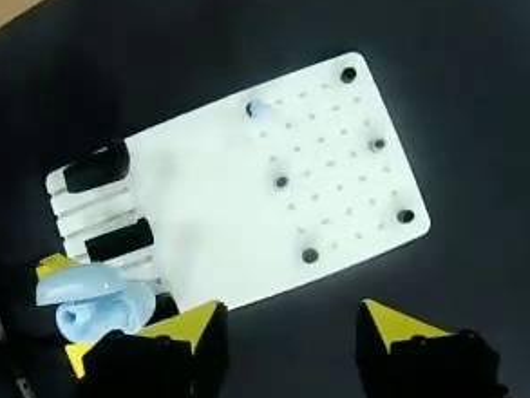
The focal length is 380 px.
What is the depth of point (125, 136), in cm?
29.8
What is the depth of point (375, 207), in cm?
29.5
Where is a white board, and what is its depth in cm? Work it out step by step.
Position in the image: (243, 189)
Edges: (200, 109), (270, 295)
Size in pixels = √((270 - 200)² + (295 - 109)²) = 199 px
Physical size ≈ 15.7 cm
Distance from the camera = focal length · physical size / size in pixels = 380 · 15.7 / 199 = 30.0 cm
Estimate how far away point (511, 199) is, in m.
0.307
